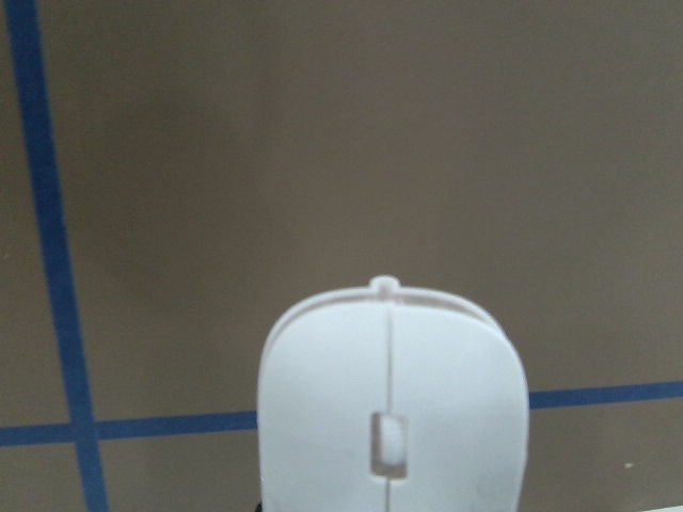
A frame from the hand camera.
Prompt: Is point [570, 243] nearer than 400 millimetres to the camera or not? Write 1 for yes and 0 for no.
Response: 1

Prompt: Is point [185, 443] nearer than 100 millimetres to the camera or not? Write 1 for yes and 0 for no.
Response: 0

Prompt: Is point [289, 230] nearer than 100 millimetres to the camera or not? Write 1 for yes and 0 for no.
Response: 0

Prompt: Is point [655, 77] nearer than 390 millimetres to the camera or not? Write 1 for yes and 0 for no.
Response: 1

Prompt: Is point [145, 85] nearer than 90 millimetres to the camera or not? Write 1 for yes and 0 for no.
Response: 0

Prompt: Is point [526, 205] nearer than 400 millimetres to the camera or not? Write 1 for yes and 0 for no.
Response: 1

